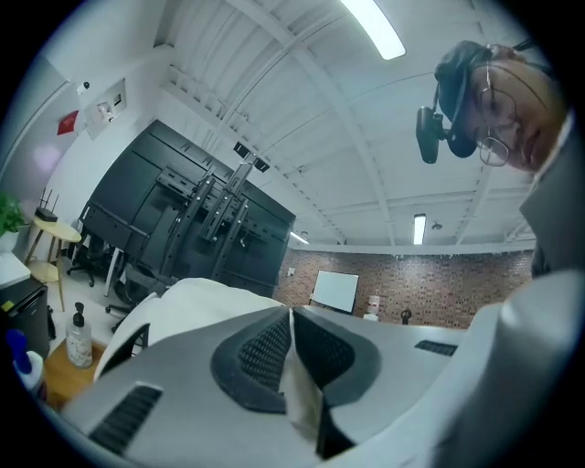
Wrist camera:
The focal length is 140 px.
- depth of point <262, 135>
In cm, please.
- Around 193.5 cm.
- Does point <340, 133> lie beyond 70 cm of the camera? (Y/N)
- Y.
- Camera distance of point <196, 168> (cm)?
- Around 65.2 cm.
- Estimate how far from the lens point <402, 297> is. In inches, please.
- Around 109.2 in.
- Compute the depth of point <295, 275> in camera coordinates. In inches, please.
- Around 213.9 in.
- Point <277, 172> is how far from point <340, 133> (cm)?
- Around 140.5 cm.
